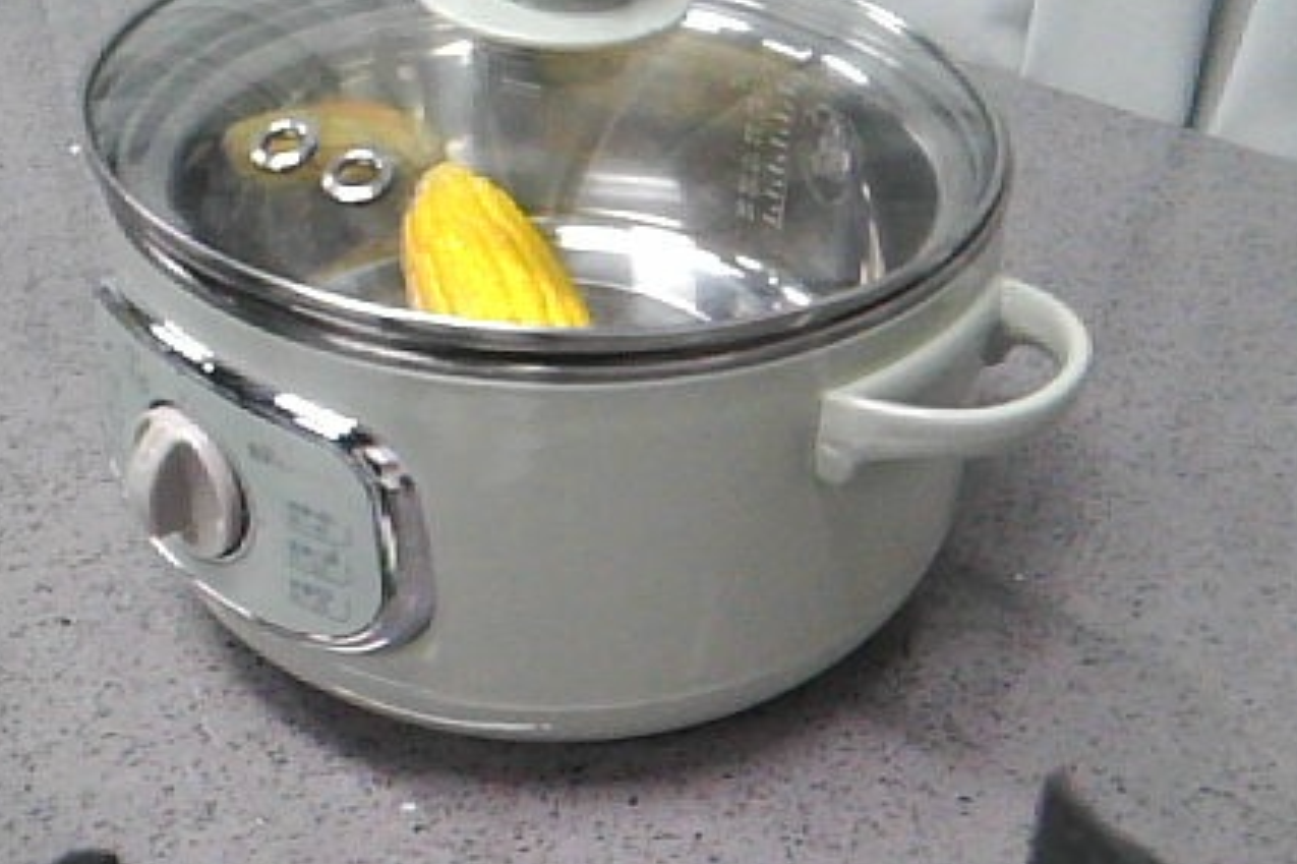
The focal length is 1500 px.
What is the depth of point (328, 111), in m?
0.461
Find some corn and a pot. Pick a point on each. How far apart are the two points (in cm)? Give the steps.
Corn: at (480, 264), depth ≈ 42.9 cm
Pot: at (630, 523), depth ≈ 33.9 cm
Offset across the image ≈ 8.4 cm
Depth offset = 42.9 - 33.9 = 9.0 cm
Straight-line distance = √(offset across the image² + depth offset²) = √(8.4² + 9.0²) = 12.3 cm
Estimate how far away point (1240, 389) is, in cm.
55.2
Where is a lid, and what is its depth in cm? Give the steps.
Pixel: (263, 175)
Opposite edges: (86, 122), (974, 88)
Span in pixels = √((974 - 86)² + (122 - 88)²) = 889 px
Real span ≈ 23.8 cm
Depth = focal length · real span / span in pixels = 1500 · 23.8 / 889 = 40.2 cm
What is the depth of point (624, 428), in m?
0.323
